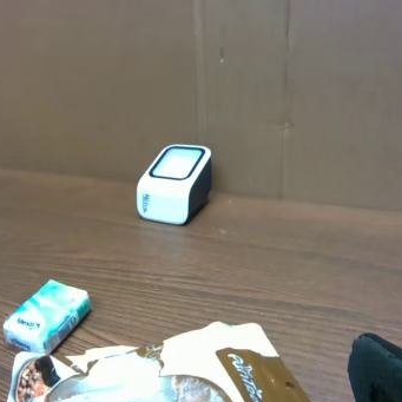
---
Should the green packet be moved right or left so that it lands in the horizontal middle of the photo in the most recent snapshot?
right
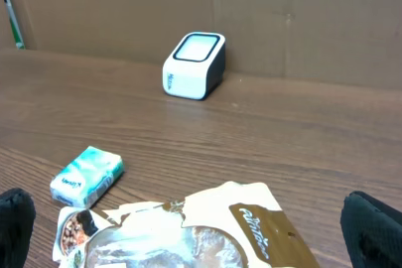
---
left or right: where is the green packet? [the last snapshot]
left
